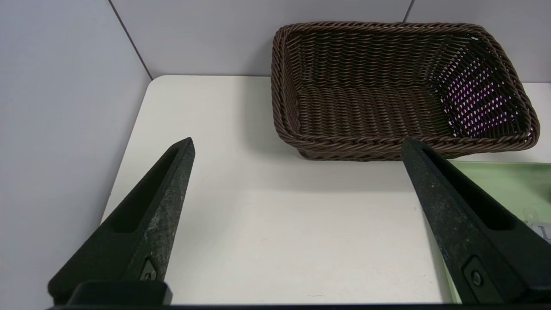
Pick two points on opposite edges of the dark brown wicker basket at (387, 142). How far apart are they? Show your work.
Physical size ≈ 30.1 cm
Edges: (271, 91), (524, 91)
Apparent size = 524 - 271 = 253 px
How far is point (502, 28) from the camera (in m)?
0.39
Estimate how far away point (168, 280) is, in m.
0.32
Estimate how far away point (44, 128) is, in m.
0.28
